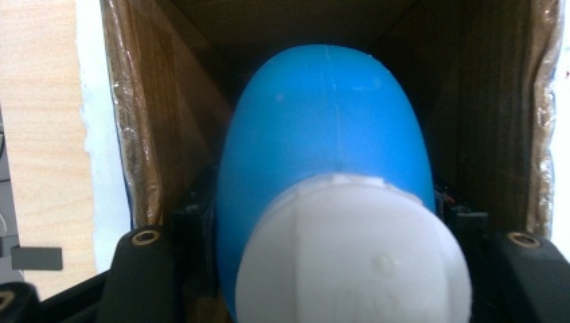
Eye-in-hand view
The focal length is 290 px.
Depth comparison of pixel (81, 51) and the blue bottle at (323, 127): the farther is pixel (81, 51).
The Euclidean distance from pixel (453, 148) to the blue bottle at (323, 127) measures 5 cm.
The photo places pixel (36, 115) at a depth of 25 cm.
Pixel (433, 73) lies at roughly 11 cm from the camera.
